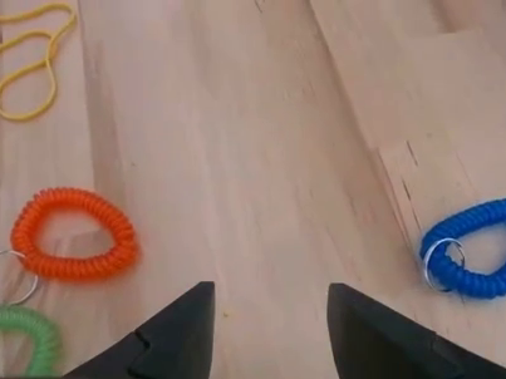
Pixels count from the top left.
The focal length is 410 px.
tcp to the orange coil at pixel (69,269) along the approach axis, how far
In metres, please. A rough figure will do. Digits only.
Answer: 0.06
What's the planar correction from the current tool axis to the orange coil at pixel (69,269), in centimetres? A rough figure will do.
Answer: 8 to the left, 2 down
